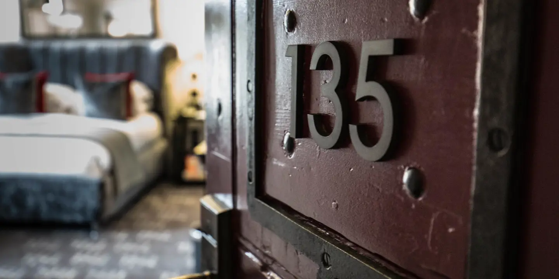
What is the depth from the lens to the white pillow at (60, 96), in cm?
412.1
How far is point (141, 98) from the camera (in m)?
4.199
